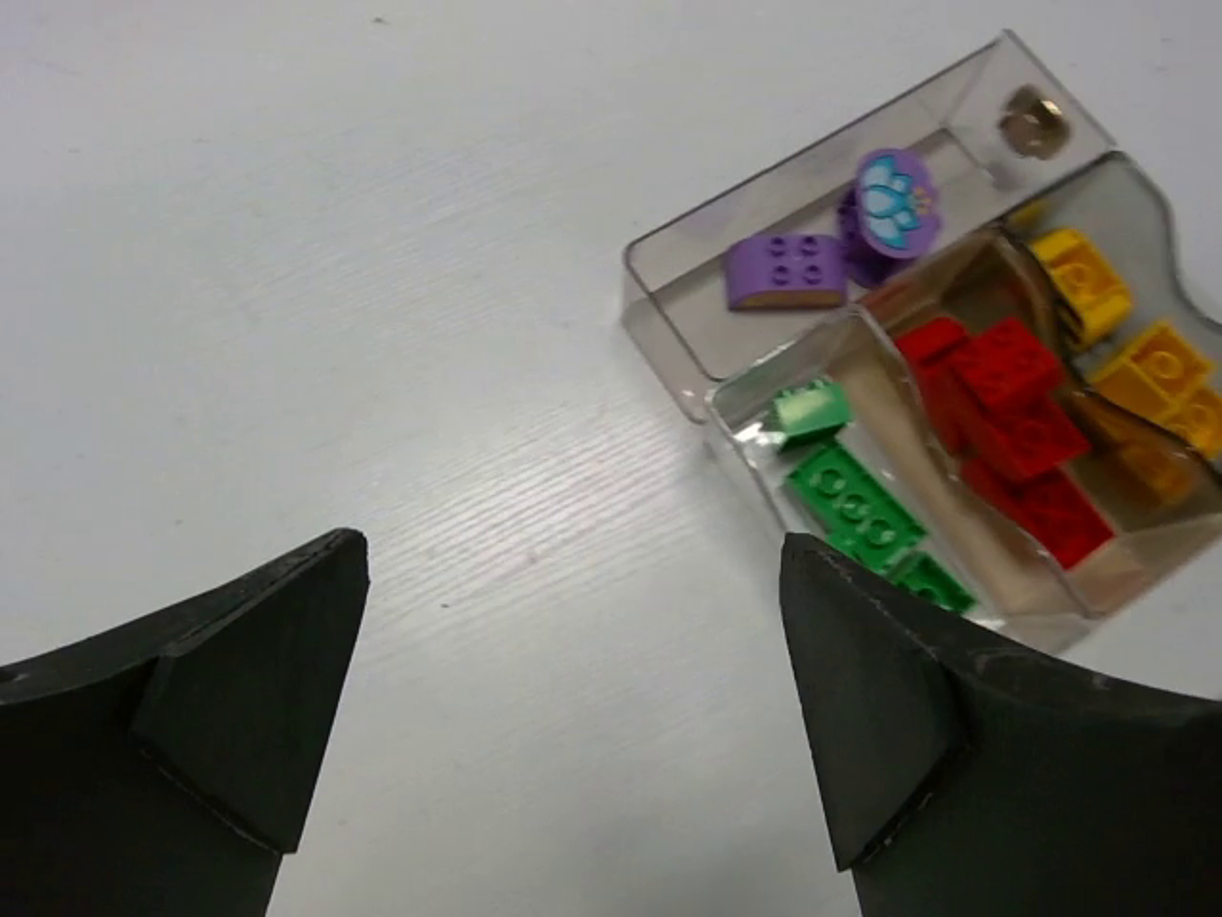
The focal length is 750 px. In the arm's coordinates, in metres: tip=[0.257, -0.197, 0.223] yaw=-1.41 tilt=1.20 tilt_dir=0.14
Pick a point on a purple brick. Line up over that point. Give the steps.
Purple brick: pixel (783, 274)
Going straight down, the gripper lands at: (567, 639)
Gap right in the image ~ 0.106 m
Gap up in the image ~ 0.176 m
Image right, in the arm's axes = (cos(yaw), sin(yaw)) = (cos(-1.41), sin(-1.41)) = (0.160, -0.987)
Image up, in the arm's axes = (-sin(yaw), cos(yaw)) = (0.987, 0.160)
Move = gap right * image right + gap up * image up = 0.106 * (0.160, -0.987) + 0.176 * (0.987, 0.160) = (0.191, -0.076) m
New position = tip + move = (0.257, -0.197) + (0.191, -0.076) = (0.448, -0.273) m
Length of the move = sqrt(0.191**2 + (-0.076)**2) = 0.206 m
Lined up to begin with (within 0.02 m)? 0.206 >= 0.02, so no
